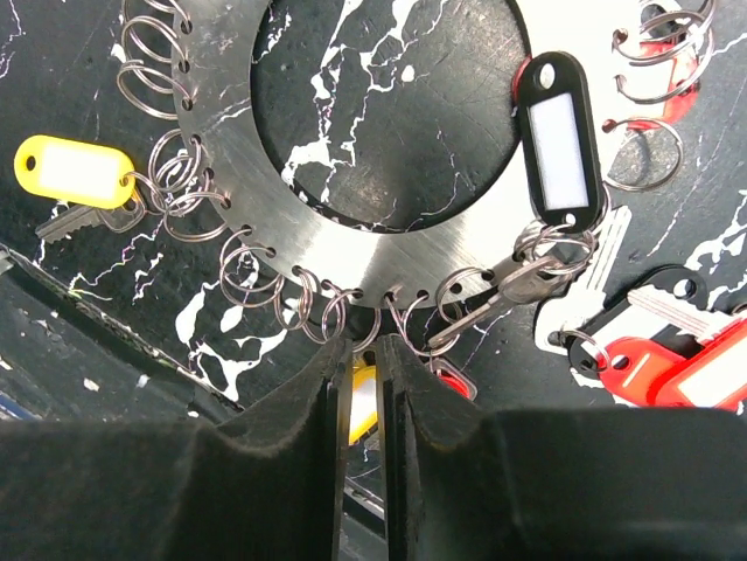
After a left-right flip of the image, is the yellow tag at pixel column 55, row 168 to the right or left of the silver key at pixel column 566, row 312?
Right.
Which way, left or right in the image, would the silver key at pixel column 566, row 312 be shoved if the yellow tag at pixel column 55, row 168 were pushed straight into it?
Right.
